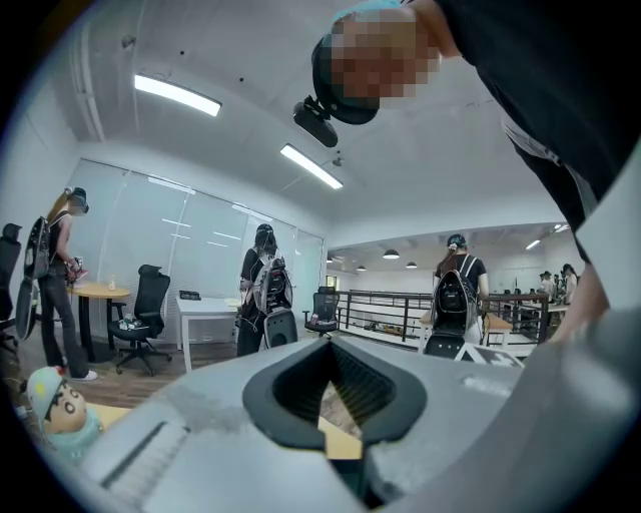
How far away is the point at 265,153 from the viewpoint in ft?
8.076

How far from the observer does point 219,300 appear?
180.0cm

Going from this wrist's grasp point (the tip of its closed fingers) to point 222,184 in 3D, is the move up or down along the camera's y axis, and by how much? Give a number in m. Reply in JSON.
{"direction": "up", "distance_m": 1.297}

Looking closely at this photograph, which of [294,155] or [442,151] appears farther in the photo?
[442,151]

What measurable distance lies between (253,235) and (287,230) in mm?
747

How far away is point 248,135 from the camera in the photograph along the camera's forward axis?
6.696 ft

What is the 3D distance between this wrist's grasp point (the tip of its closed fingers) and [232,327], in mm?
2655

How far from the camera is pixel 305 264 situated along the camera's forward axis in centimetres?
335.9

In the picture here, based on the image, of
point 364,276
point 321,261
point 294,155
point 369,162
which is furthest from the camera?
point 364,276

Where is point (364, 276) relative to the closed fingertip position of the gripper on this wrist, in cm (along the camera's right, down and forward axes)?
(151.3, 57.2, 530.5)

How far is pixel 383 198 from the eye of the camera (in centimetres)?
302.2

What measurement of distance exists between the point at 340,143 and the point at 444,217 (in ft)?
7.364

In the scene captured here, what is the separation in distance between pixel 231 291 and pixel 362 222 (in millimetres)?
2895

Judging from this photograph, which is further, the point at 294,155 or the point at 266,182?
the point at 266,182

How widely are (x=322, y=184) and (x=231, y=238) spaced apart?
2.337 metres

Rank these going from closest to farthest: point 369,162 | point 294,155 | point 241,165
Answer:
point 294,155, point 241,165, point 369,162

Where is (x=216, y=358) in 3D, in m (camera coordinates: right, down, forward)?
(-1.317, 1.237, 1.454)

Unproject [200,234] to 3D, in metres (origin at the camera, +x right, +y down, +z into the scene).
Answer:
(-1.797, -0.357, 1.865)

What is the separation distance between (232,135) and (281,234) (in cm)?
208.2

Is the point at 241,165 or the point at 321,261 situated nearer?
the point at 241,165

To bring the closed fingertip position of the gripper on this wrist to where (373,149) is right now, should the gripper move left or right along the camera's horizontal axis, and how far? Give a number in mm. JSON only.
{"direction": "right", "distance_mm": 925}

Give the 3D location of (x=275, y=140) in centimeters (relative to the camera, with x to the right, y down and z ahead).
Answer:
(-82.3, -209.1, 220.4)

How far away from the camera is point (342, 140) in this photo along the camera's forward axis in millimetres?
2272

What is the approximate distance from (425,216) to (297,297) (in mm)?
2953

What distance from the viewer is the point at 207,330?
71.15 inches

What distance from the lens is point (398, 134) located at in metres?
1.957

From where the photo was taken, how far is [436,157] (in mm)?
2181
